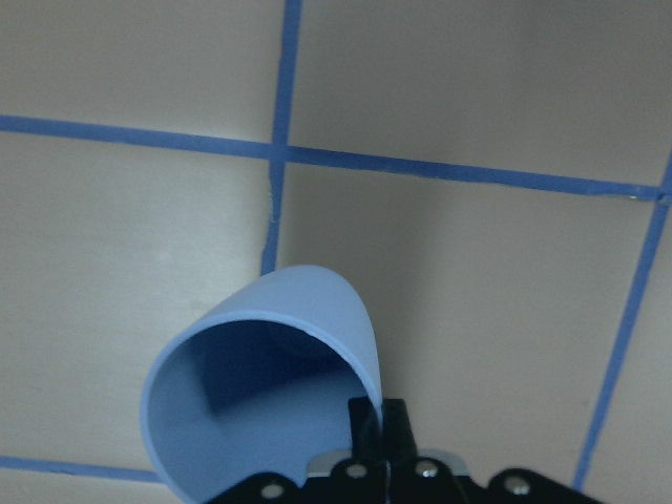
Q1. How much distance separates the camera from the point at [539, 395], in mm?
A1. About 356 millimetres.

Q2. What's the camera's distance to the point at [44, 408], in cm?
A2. About 36.3 centimetres.

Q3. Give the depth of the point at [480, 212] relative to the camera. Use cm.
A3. About 32.0 centimetres.

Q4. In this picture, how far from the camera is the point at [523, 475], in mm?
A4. About 114 millimetres.

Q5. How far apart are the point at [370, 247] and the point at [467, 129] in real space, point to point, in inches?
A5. About 3.8 inches.

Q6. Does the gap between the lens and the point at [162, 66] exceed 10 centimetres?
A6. Yes.

